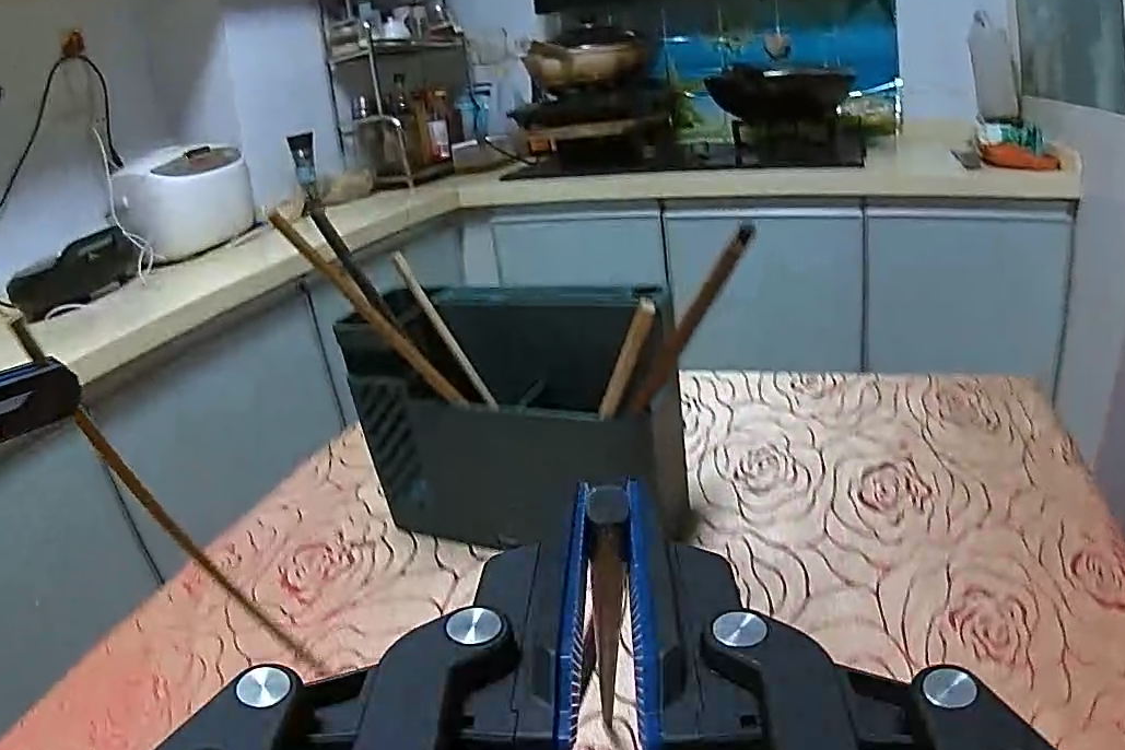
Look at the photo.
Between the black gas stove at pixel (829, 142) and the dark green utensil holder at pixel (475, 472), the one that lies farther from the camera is the black gas stove.
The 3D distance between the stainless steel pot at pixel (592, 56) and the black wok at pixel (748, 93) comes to 13.8 inches.
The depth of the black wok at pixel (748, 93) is 48.2 inches.
